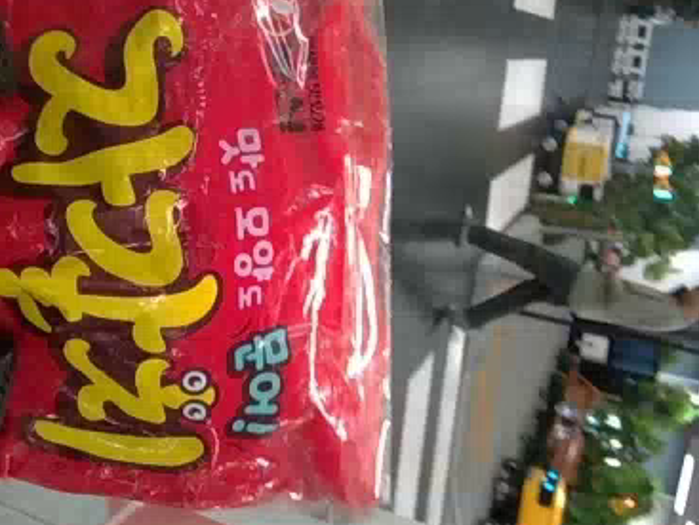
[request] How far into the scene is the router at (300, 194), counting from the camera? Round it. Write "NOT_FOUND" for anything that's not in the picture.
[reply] NOT_FOUND
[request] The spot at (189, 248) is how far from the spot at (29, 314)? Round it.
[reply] roughly 4 centimeters
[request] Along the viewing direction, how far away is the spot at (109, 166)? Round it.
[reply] roughly 15 centimeters
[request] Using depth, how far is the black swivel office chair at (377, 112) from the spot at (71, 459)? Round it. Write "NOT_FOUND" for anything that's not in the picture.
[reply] NOT_FOUND
